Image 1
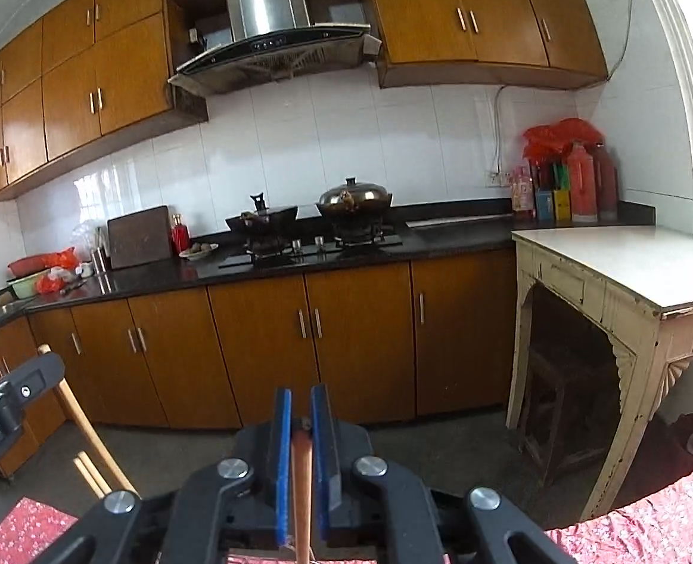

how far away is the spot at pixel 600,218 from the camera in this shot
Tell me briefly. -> 138 cm or so.
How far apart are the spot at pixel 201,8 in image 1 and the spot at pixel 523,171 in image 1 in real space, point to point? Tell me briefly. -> About 179 cm apart.
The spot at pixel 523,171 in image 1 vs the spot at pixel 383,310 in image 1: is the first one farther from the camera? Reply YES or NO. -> YES
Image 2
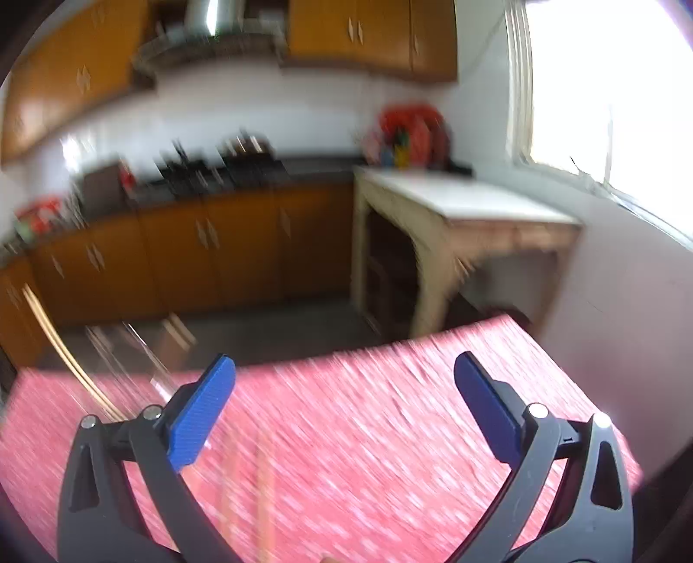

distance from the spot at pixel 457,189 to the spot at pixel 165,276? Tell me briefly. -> Roughly 148 cm.
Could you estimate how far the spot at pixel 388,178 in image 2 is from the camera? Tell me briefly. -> Looks like 101 cm.
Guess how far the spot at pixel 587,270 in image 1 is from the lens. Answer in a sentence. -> The camera is 71 cm from the spot at pixel 587,270 in image 1.
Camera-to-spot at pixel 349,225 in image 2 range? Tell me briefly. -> Close to 141 cm.
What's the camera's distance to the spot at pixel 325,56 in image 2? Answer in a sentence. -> Its depth is about 107 cm.
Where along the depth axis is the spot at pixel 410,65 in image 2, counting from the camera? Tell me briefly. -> Somewhere near 118 cm.
